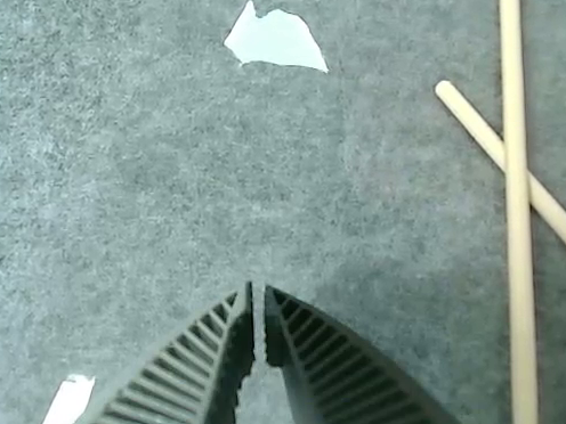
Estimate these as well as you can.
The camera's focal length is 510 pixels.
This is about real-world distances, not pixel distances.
(1) Kindly provide the distance between the point at (129, 254) and the point at (189, 87). Round it.
Solution: 0.06 m
(2) Kindly provide the distance between the point at (247, 116) and the point at (212, 166). Round it.
Solution: 0.02 m
(3) Kindly provide the distance between the point at (313, 32) and the point at (514, 164). Round it.
Solution: 0.08 m
(4) Camera distance of the point at (442, 197)? Round it.
Solution: 0.16 m
